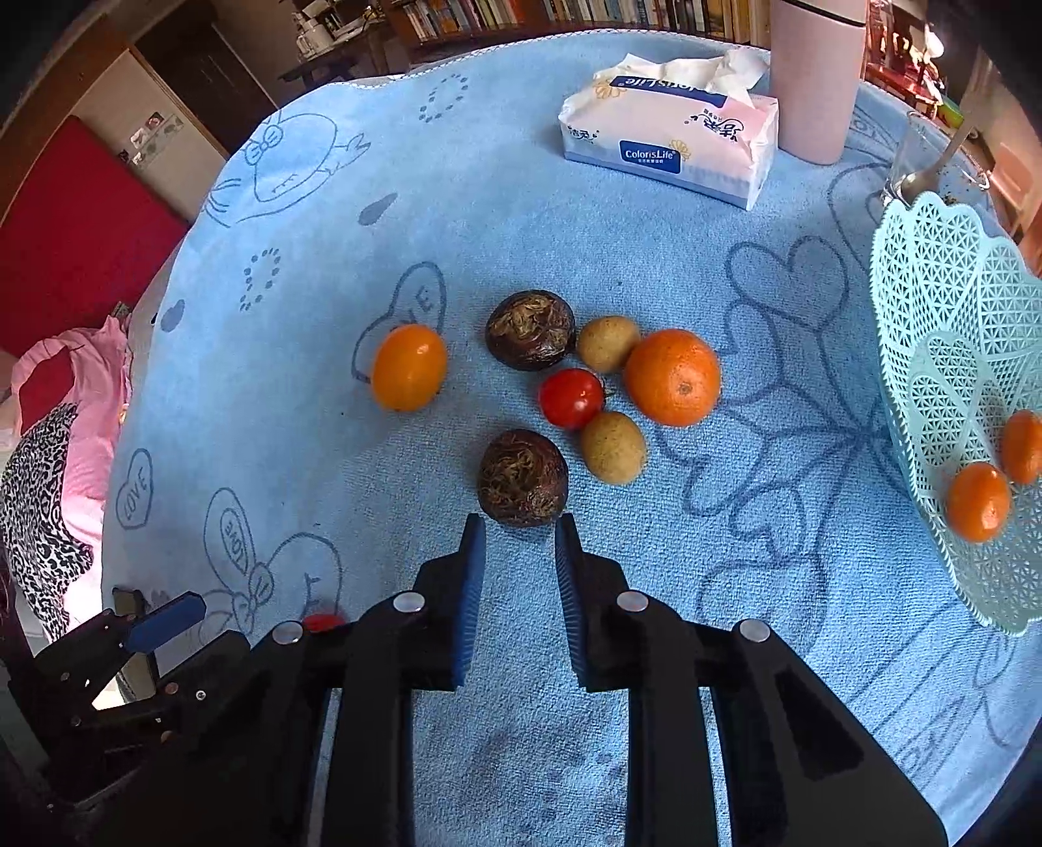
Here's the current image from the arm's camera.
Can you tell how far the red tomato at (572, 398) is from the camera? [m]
0.159 m
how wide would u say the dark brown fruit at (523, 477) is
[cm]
3.6 cm
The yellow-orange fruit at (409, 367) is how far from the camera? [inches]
7.1 in
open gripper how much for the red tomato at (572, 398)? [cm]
2.7 cm
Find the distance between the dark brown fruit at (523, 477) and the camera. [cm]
15.2 cm
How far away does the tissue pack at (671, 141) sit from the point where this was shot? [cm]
16.6 cm
